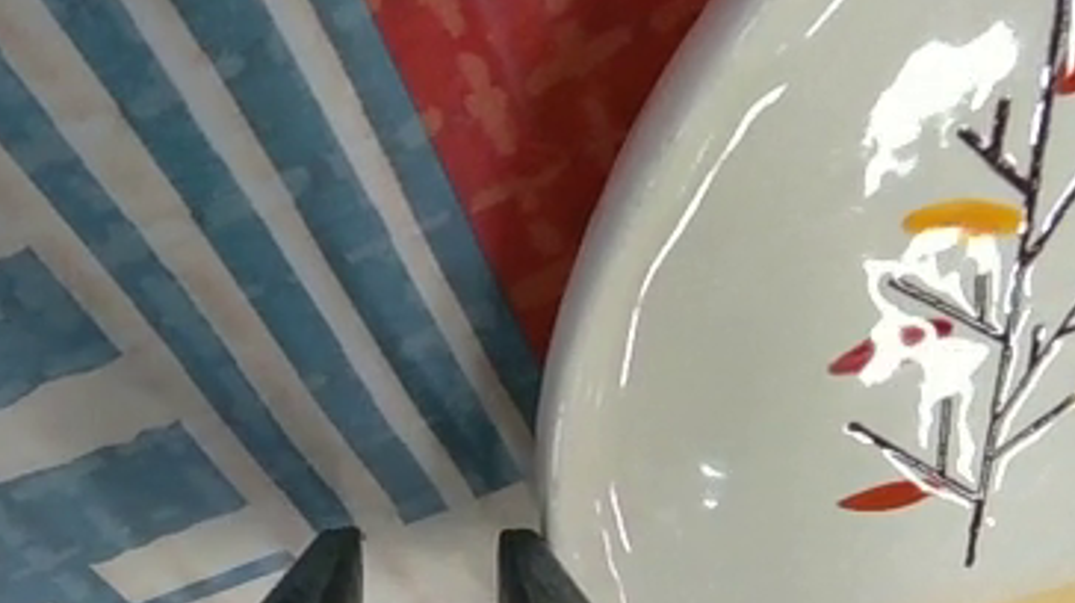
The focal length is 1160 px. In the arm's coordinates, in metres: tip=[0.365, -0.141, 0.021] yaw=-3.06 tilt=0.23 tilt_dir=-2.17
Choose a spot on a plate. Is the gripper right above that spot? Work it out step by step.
Plate: pixel (952, 444)
Spot straight below the gripper: (416, 501)
Error right in the image ≈ 0.071 m
Error up in the image ≈ 0.006 m
Image right, in the arm's axes = (cos(yaw), sin(yaw)) = (cos(-3.06), sin(-3.06)) = (-0.997, -0.082)
Image up, in the arm's axes = (-sin(yaw), cos(yaw)) = (0.082, -0.997)
Move = error right × image right + error up × image up = 0.071 × (-0.997, -0.082) + 0.006 × (0.082, -0.997) = (-0.070, -0.012) m
Target = tip + move = (0.365, -0.141) + (-0.070, -0.012) = (0.295, -0.153) m
Distance to move = √((-0.070)² + (-0.012)²) = 0.071 m
Lined up (within 0.02 m)? 0.071 ≥ 0.02, so no
